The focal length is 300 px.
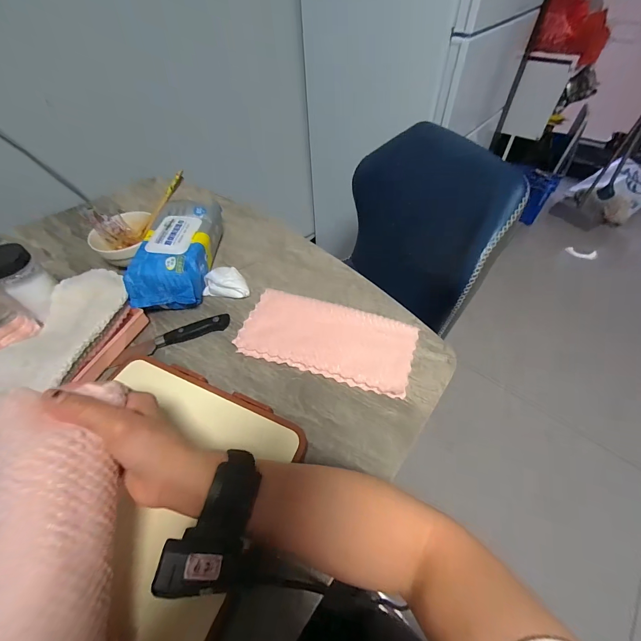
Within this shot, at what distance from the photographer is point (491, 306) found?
2046 mm

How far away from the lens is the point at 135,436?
220 millimetres

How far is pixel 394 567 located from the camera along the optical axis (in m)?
0.239

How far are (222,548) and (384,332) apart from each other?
0.299 meters

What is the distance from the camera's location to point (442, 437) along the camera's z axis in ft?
3.588

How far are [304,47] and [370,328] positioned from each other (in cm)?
106.2

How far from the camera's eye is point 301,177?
3.734 ft

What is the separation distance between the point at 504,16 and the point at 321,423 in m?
1.306

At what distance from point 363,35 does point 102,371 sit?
1085 millimetres

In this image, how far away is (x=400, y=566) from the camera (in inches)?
9.38

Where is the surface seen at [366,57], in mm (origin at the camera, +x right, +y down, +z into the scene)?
(134, -777, 898)

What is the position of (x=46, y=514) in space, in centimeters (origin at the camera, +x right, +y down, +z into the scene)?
(-16.9, 11.9, 18.8)

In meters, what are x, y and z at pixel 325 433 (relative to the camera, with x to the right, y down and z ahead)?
(0.006, 0.130, 0.348)

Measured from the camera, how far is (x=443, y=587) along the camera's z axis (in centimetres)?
21.6

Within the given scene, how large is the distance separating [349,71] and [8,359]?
1.105 m

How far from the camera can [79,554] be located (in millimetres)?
193

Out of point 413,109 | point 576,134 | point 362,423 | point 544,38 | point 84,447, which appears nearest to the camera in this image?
point 84,447

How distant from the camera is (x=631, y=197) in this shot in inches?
62.92

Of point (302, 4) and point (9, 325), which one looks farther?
point (302, 4)

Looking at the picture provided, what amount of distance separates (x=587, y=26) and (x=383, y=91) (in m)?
0.862

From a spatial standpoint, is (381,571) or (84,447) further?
(381,571)

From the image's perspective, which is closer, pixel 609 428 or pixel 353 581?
pixel 353 581

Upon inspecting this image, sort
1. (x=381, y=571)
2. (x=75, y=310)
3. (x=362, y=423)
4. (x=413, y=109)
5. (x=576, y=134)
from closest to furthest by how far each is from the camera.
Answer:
(x=381, y=571)
(x=362, y=423)
(x=75, y=310)
(x=413, y=109)
(x=576, y=134)
